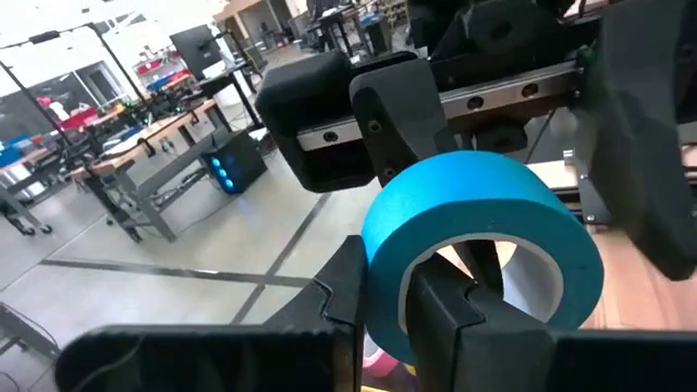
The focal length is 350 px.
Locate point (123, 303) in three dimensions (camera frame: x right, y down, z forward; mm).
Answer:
(-1688, 773, 2593)

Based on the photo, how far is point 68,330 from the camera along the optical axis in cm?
254.8

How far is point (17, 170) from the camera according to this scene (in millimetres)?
4301

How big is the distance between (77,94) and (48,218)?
2152 millimetres

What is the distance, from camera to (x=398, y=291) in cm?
8.8

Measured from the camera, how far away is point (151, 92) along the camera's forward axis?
150.90 inches

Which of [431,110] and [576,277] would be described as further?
[431,110]

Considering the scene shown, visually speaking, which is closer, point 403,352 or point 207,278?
point 403,352

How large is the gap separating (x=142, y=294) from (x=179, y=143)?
5.913 ft

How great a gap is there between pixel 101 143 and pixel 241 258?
6.357ft

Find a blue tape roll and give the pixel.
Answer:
[478, 235]

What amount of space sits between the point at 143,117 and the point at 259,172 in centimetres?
136.7

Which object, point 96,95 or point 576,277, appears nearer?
point 576,277

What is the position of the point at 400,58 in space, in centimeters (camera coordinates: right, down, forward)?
(1.8, -5.2, 13.0)

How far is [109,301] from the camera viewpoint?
269.5 cm

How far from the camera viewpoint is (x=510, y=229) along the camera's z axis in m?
0.078

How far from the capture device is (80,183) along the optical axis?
3.218 meters

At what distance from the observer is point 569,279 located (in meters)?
0.085
